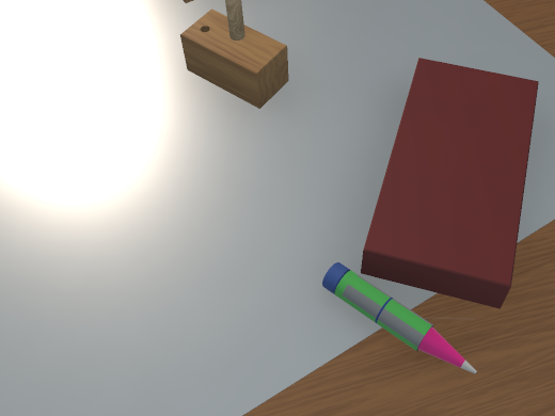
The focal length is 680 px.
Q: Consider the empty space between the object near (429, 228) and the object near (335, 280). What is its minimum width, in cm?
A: 0.6
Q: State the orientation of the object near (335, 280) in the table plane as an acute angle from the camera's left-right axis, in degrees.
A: 40
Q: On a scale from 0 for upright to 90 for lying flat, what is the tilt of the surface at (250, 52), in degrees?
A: 90
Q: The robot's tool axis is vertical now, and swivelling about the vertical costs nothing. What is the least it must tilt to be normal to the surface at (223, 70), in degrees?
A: 90
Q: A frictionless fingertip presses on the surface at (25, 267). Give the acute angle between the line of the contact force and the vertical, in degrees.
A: 0
